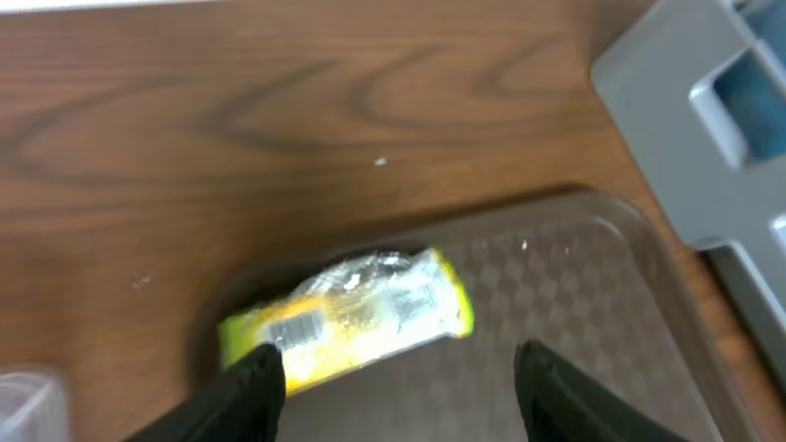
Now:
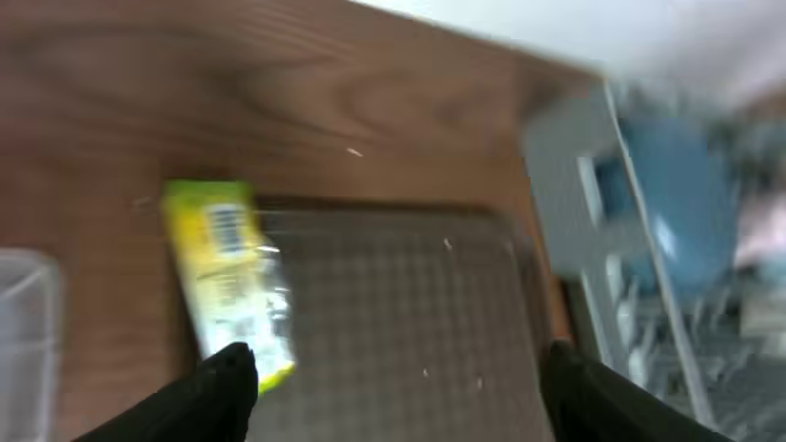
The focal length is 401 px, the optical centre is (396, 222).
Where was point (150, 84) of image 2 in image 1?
[136, 147]
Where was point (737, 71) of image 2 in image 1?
out of view
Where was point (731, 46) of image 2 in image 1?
out of view
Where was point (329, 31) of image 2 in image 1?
[327, 31]
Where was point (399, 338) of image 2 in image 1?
[492, 383]
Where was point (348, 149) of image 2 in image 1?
[377, 160]
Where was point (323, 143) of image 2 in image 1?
[344, 159]
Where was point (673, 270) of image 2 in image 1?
out of view
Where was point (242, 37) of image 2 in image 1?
[229, 67]
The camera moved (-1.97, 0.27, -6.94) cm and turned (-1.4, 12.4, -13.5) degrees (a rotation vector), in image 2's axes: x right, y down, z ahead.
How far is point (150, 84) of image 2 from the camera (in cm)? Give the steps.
Same point in image 1: (136, 147)
Lens distortion: small
Without the rotation = (136, 147) rotated by (1.4, -12.4, 13.5) degrees = (22, 40)
Shift in x = 22 - 150 = -128 px
Pixels from centre = 22 - 396 = -374 px
Depth = (focal length * move right - pixels from centre * move ahead) / shift = (401 * (-1.97) - (-374) * (-6.94)) / (-128) = (-789.97 - 2595.56) / (-128) = -3385.53 / (-128) = 26.4 cm
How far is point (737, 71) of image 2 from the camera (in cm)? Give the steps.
Same point in image 1: out of view, so can't triangulate
Estimated depth ≈ 65.4 cm
